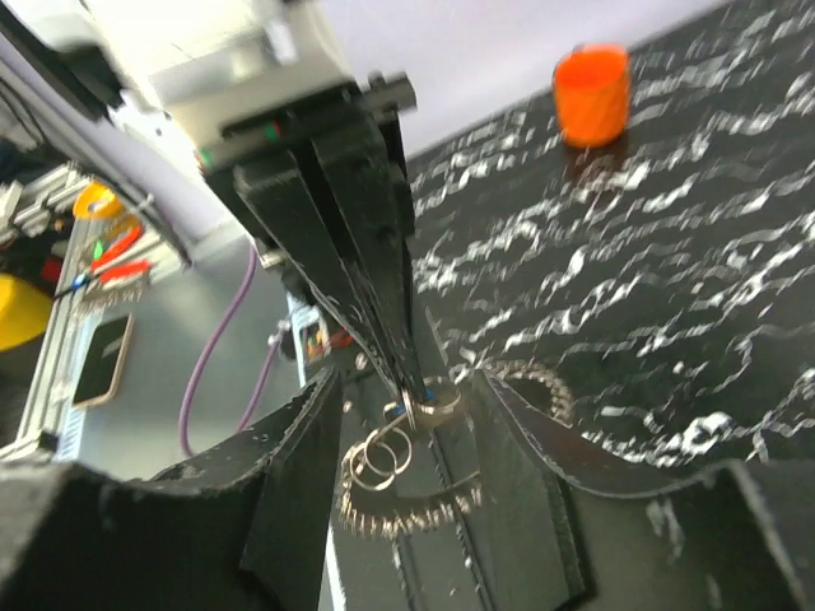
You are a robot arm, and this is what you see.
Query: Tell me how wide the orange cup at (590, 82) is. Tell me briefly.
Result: Around 0.086 m across.
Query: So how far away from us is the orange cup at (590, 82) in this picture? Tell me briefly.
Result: Estimated at 0.625 m.
